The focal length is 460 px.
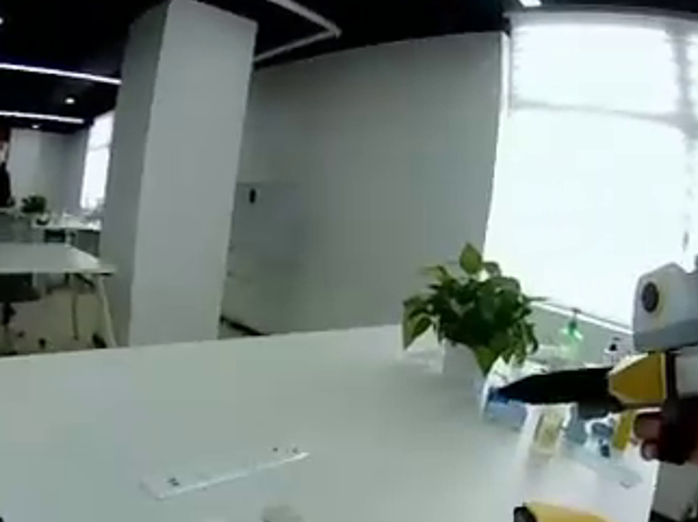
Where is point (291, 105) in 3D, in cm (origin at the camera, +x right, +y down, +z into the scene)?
(-43.8, -131.7, 368.7)

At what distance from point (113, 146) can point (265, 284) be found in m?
1.657

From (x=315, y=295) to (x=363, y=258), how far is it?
51.4cm

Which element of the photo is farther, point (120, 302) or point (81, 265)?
point (120, 302)

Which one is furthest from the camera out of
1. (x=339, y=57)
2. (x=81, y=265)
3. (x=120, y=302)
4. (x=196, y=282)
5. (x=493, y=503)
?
(x=339, y=57)

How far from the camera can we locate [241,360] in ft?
3.727

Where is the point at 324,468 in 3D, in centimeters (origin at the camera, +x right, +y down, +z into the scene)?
(-3.1, 33.0, 67.9)

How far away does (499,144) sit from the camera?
8.580 ft

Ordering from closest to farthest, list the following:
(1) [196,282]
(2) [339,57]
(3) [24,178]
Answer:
1. (1) [196,282]
2. (2) [339,57]
3. (3) [24,178]

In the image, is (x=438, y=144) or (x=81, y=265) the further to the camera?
(x=438, y=144)

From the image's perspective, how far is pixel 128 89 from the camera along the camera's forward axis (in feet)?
8.926

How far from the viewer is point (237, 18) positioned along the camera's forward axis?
2.774 m

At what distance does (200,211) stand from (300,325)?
1.207m

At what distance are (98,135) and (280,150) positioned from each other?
3039mm

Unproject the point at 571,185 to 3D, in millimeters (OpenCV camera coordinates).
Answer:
(1278, -448, 2371)

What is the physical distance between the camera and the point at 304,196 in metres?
3.566

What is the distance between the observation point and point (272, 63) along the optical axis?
3888 mm

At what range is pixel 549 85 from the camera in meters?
2.442

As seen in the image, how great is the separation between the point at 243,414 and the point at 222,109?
8.096ft

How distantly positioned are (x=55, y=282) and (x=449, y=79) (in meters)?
4.075

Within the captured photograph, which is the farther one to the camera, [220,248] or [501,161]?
[220,248]

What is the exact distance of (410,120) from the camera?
9.862 ft

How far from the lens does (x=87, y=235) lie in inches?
176.06
